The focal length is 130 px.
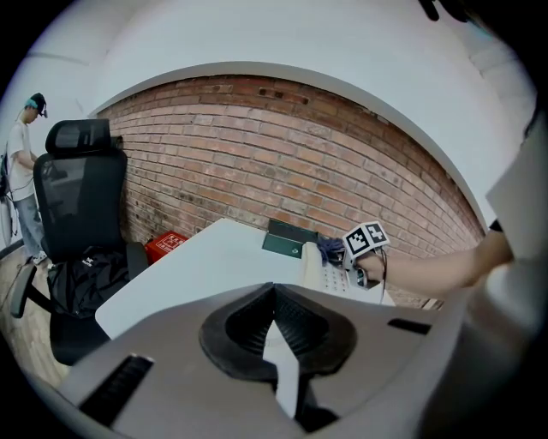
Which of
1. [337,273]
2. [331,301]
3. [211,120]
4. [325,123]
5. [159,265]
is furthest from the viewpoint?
[211,120]

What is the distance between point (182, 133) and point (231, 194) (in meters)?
0.450

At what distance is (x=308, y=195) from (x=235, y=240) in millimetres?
366

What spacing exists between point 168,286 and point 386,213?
889 millimetres

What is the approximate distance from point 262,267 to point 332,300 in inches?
13.76

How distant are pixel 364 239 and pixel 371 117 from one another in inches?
22.89

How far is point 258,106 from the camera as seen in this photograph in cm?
46.8

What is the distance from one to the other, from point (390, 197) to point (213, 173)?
0.883 m

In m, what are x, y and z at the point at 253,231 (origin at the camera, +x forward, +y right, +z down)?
(0.600, -0.093, 0.059)

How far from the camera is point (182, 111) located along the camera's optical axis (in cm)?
49.7

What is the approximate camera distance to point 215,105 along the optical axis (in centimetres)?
47.8

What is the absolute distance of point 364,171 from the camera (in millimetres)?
496

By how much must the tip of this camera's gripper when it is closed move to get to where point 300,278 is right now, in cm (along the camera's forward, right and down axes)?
(24.4, 7.1, 11.9)

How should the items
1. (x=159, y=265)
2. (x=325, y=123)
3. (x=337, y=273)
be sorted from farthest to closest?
(x=325, y=123)
(x=337, y=273)
(x=159, y=265)

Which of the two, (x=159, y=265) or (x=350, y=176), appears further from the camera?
(x=350, y=176)

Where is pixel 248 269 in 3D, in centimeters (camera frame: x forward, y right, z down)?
(37.3, -7.6, 15.3)

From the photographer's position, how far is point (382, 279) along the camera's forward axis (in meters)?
0.242

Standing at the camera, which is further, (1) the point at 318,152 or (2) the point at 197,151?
(2) the point at 197,151

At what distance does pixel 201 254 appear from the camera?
36.5cm

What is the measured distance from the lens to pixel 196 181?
1.989ft

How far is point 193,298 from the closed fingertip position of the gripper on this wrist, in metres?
0.249

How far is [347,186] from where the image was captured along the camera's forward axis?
52.8 cm

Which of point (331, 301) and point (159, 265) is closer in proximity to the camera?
point (331, 301)

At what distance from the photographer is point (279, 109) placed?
46.3 centimetres

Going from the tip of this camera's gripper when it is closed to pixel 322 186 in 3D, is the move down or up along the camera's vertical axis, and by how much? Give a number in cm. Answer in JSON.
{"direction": "up", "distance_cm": 19.9}

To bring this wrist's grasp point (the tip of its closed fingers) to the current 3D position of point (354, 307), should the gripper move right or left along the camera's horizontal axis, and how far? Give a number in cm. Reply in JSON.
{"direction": "right", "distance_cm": 4.1}

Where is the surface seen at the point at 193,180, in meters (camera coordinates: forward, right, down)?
(0.607, -0.422, -0.206)
